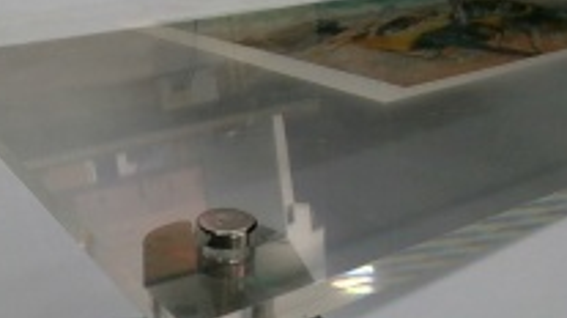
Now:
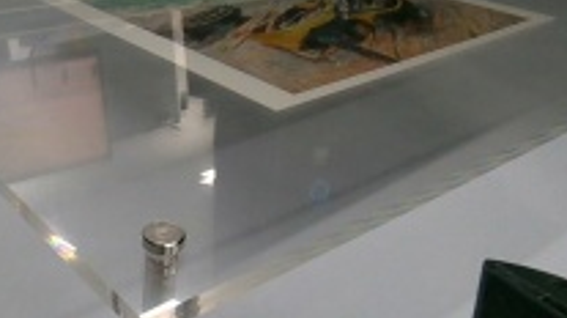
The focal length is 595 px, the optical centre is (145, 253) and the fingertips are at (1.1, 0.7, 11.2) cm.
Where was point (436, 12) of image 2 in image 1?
out of view
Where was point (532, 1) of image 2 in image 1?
out of view
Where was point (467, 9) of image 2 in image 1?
out of view
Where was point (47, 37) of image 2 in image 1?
[121, 56]
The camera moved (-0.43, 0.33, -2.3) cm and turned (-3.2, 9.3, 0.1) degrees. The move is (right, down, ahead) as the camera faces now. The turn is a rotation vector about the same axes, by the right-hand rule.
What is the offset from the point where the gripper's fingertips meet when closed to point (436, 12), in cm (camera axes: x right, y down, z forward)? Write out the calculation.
Same point in image 1: out of view, so can't triangulate
Estimated depth ~ 25.1 cm
Right of the camera ~ 12.4 cm
Down from the camera ~ -10.3 cm
From the fingertips = (right, down, depth) - fingertips = (12.4, -10.3, 25.1) - (1.1, 0.7, 11.2) = (11.3, -11.0, 13.9) cm
Between the fingers? no
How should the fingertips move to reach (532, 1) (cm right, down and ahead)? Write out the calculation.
Same point in image 1: out of view, so can't triangulate
Estimated depth ~ 27.3 cm
Right of the camera ~ 18.0 cm
Down from the camera ~ -11.7 cm
From the fingertips = (right, down, depth) - fingertips = (18.0, -11.7, 27.3) - (1.1, 0.7, 11.2) = (16.9, -12.4, 16.1) cm
Between the fingers? no
